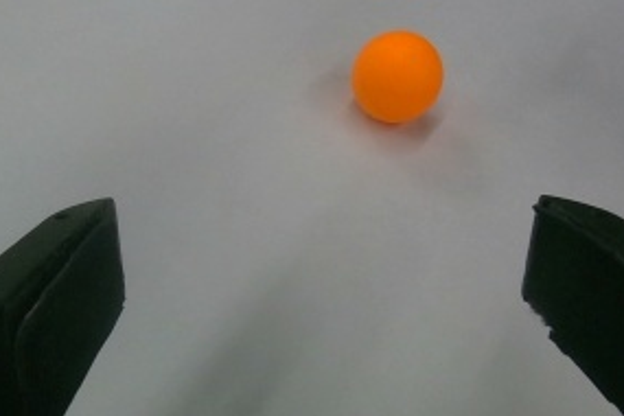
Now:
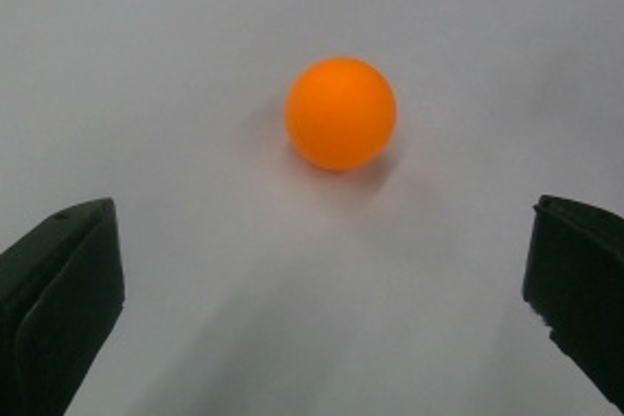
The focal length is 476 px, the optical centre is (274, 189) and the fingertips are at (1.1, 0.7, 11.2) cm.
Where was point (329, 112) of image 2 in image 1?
[390, 73]
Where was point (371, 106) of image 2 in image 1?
[423, 72]
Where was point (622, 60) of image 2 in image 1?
out of view
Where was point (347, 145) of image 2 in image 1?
[403, 100]
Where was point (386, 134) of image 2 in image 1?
[434, 95]
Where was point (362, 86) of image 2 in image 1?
[416, 55]
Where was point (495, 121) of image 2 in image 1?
[523, 93]
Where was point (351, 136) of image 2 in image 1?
[407, 93]
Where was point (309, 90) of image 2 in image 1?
[372, 57]
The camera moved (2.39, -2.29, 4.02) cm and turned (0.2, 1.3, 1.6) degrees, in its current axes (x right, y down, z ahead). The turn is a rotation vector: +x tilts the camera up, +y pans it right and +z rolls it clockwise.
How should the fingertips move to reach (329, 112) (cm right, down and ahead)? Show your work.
In image 1: (390, 73)
Lens distortion: small
With the camera's turn undone = (390, 73) rotated by (-0.2, -1.3, -1.6) degrees = (375, 72)
Parallax in x = 375 - 329 = 46 px
Pixels from centre = 375 - 274 = 101 px
Depth = (focal length × move right - pixels from centre × move ahead) / parallax = (476 × 2.39 - 101 × 4.02) / 46 = (1137.64 - 406.02) / 46 = 731.62 / 46 = 15.9 cm
Right of the camera = (x - centre x) × depth / focal length = (329 - 274) × 15.9 / 476 = 1.8 cm
Down from the camera = (y - centre y) × depth / focal length = (112 - 189) × 15.9 / 476 = -2.6 cm
From the fingertips = (right, down, depth) - fingertips = (1.8, -2.6, 15.9) - (1.1, 0.7, 11.2) = (0.7, -3.3, 4.7) cm
Would closing now pinch that exact spot? no
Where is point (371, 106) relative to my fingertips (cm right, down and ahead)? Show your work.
In image 1: (423, 72)
Lens distortion: small
With the camera's turn undone = (423, 72) rotated by (-0.2, -1.3, -1.6) degrees = (408, 71)
Parallax in x = 408 - 371 = 37 px
Pixels from centre = 408 - 274 = 134 px
Depth = (focal length × move right - pixels from centre × move ahead) / parallax = (476 × 2.39 - 134 × 4.02) / 37 = (1137.64 - 538.68) / 37 = 598.96 / 37 = 16.2 cm
Right of the camera = (x - centre x) × depth / focal length = (371 - 274) × 16.2 / 476 = 3.3 cm
Down from the camera = (y - centre y) × depth / focal length = (106 - 189) × 16.2 / 476 = -2.8 cm
From the fingertips = (right, down, depth) - fingertips = (3.3, -2.8, 16.2) - (1.1, 0.7, 11.2) = (2.2, -3.5, 5.0) cm
Would closing now pinch that exact spot? no
